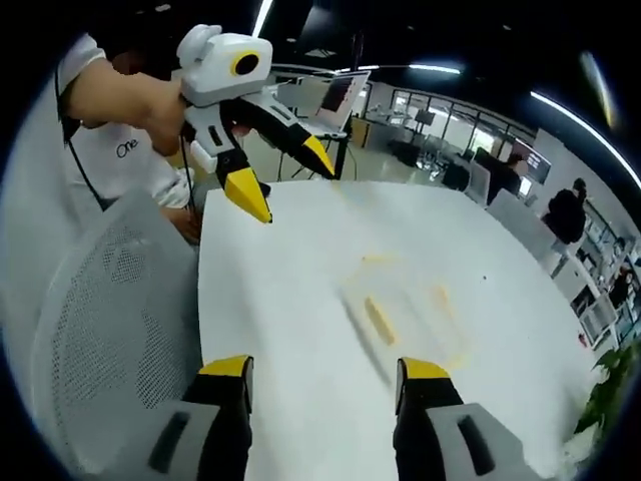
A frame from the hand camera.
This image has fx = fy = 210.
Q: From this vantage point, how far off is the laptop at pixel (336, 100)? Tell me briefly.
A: In camera coordinates, the laptop at pixel (336, 100) has a depth of 0.62m.
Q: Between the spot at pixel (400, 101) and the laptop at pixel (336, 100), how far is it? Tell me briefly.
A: The distance from the laptop at pixel (336, 100) to the spot at pixel (400, 101) is 5.91m.
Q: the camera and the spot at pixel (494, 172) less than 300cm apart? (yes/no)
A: Yes
